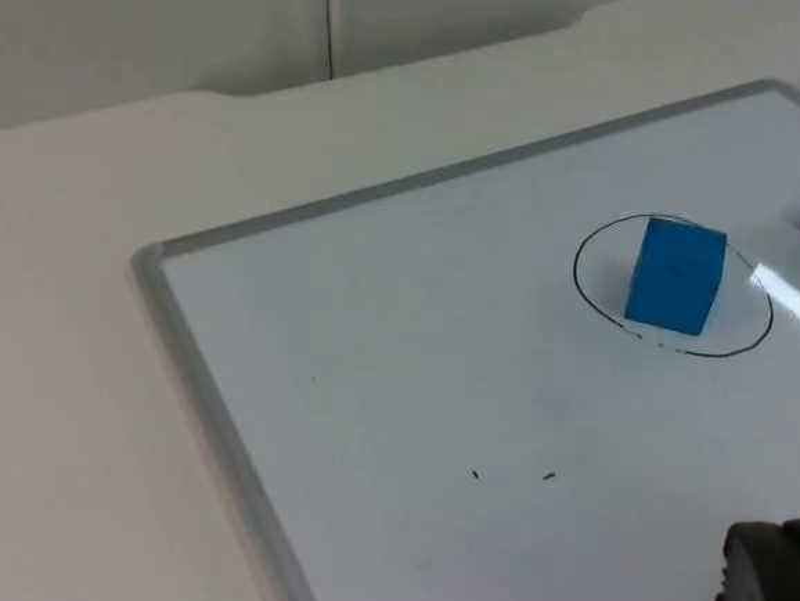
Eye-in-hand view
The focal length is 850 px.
open gripper how much for the blue cube in centimeters? Tell me briefly. Answer: Something like 5.0 cm.
depth of the black hand-drawn circle at (638, 335)
[centimeters] Tell me briefly. Answer: About 54.6 cm.
Next, the distance between the drawn circle at (742, 315) and the blue cube at (678, 270). [centimeters] Tell me briefly. Answer: Roughly 8.0 cm.
